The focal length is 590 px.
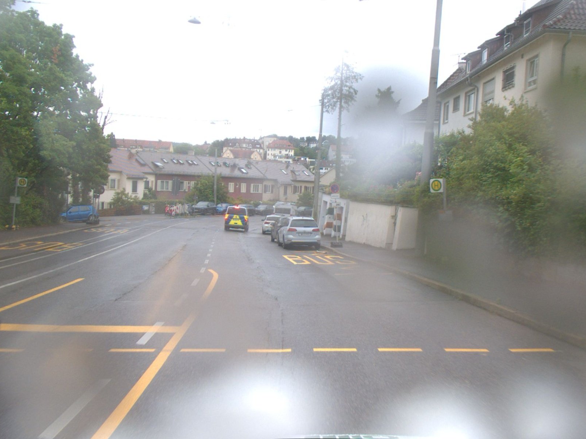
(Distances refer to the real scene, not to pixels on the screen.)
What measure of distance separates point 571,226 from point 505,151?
4.18 metres

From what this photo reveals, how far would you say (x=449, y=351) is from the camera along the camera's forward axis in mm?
7016

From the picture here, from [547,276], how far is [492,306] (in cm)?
401

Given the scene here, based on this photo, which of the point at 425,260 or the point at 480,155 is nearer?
the point at 480,155

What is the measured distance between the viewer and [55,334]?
8.04 m

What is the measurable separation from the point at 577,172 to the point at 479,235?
448 cm

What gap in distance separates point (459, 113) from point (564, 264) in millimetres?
27272

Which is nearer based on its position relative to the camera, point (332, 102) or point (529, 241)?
point (529, 241)

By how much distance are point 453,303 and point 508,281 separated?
2.78 metres

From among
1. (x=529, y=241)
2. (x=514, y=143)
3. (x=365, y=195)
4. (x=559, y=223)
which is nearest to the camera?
(x=559, y=223)

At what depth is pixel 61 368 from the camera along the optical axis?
20.8 feet

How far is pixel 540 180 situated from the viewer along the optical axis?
1369 centimetres

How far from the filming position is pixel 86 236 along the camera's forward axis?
31.1 meters

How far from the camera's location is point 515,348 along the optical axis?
7054mm

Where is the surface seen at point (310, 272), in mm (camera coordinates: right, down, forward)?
(485, 1432, 16751)

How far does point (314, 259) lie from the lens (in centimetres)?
2146

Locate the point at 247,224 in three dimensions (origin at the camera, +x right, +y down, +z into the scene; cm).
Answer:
(-359, 35, 4715)

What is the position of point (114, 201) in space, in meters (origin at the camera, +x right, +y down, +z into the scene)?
(-23.72, -2.26, 79.88)

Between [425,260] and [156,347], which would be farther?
[425,260]

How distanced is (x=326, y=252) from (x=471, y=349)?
17878 mm

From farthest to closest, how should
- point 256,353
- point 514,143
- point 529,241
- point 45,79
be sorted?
point 45,79
point 514,143
point 529,241
point 256,353

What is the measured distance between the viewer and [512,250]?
571 inches

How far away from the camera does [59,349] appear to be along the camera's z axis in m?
7.16
